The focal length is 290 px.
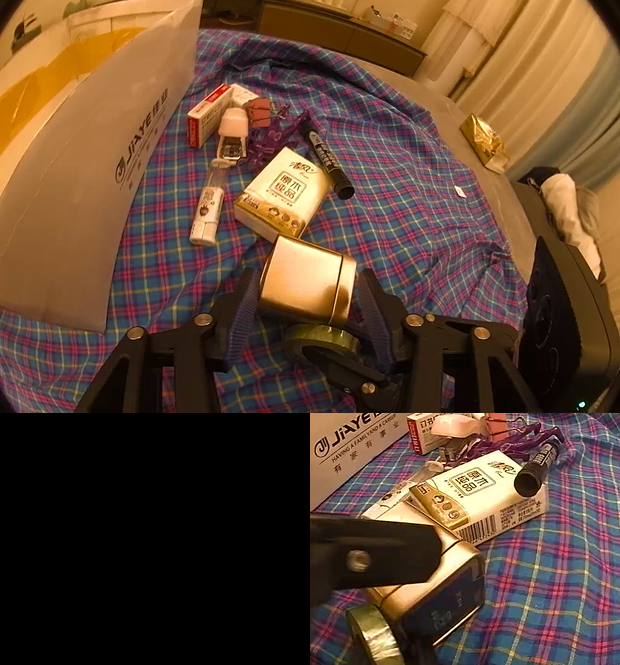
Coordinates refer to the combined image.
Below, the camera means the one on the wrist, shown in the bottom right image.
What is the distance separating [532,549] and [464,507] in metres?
0.047

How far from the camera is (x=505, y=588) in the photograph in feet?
0.494

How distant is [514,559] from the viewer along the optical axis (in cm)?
16.3

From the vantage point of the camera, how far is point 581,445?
0.240 m

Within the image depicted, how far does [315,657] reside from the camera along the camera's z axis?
0.401 ft

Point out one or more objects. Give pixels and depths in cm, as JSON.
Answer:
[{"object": "green tape roll", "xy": [383, 654], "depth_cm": 8.9}]

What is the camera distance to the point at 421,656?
0.098 metres

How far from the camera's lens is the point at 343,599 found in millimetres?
152

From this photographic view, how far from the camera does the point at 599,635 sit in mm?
124

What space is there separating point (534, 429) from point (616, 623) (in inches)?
7.82

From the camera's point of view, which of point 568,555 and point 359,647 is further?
point 568,555

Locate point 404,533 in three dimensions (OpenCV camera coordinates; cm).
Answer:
(-1.7, -0.2, 8.2)

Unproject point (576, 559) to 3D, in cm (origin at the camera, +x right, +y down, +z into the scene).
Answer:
(6.5, 1.0, 15.7)

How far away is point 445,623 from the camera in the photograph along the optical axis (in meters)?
0.121

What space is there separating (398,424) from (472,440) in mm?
89

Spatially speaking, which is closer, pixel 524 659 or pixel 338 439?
pixel 524 659

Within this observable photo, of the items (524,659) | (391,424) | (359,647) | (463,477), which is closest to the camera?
(359,647)

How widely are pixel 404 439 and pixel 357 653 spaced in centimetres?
24.8
